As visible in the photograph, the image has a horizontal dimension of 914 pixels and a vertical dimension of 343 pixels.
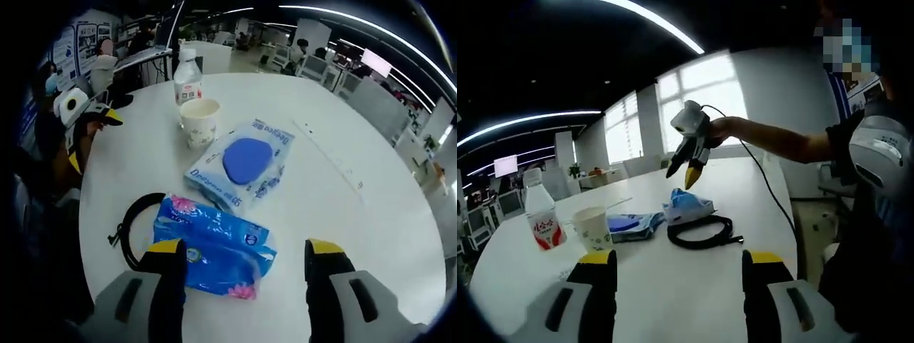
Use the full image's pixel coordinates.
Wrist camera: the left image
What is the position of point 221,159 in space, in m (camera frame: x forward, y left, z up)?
(0.260, 0.036, 0.027)

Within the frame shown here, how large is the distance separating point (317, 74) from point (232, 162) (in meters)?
2.94

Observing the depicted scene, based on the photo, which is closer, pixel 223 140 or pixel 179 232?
pixel 179 232

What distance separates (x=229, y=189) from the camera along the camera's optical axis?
0.23 m

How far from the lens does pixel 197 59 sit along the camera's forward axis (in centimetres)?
135.8

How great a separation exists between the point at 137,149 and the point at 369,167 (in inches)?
24.53

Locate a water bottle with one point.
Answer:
[187, 77]

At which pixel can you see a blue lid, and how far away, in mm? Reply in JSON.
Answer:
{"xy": [242, 164], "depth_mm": 258}

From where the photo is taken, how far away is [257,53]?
3.67 metres

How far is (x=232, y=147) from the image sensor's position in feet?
0.90

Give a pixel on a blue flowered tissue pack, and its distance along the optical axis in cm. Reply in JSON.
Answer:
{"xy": [214, 243], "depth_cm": 13.6}

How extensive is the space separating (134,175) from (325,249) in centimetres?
30.0

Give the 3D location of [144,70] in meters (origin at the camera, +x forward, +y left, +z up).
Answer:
(1.036, 1.010, 1.075)

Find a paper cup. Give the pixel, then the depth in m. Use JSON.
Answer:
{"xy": [198, 121], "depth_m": 0.219}

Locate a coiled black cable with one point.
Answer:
(132, 228)

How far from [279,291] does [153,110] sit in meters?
0.50

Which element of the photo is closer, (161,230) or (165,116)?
(161,230)

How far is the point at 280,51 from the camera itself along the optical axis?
2298mm

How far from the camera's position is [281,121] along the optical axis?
1.266ft

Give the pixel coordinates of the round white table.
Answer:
(371, 236)

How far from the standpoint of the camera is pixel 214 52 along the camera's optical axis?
1.45 meters

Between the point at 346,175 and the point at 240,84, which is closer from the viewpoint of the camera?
the point at 346,175

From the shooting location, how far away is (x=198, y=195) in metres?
0.23
